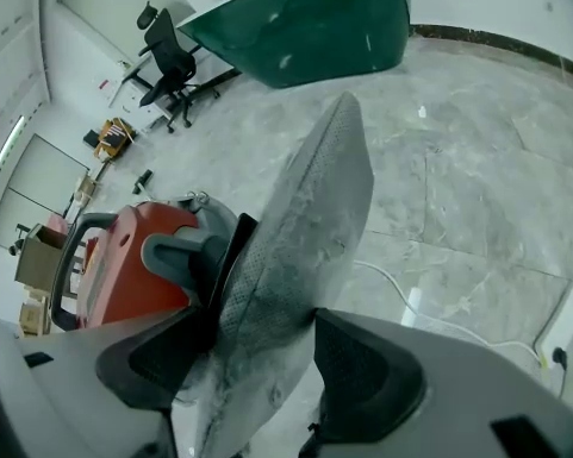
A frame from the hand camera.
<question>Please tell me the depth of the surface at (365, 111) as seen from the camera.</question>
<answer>639 millimetres.</answer>
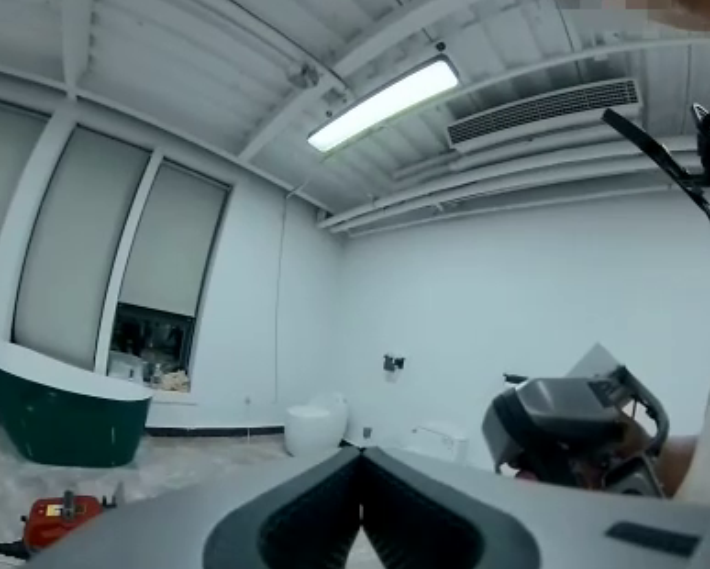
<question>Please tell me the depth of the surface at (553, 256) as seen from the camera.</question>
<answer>1900 millimetres.</answer>
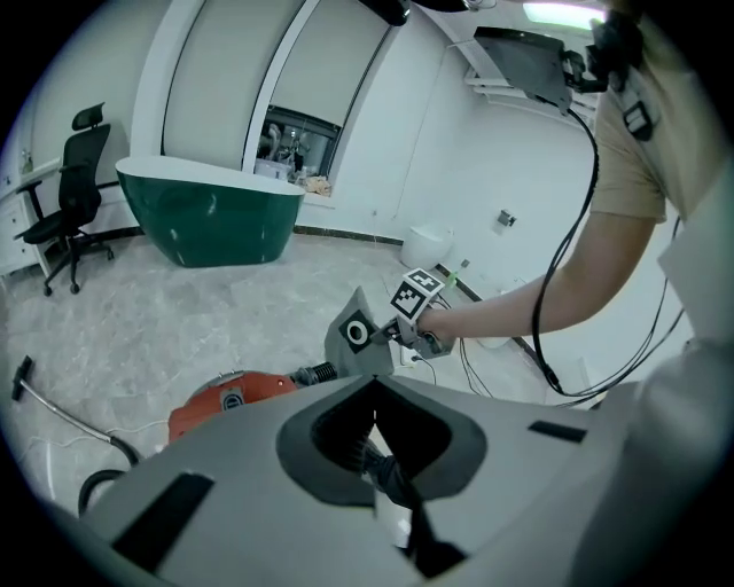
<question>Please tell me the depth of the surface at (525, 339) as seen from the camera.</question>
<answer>1563 millimetres.</answer>
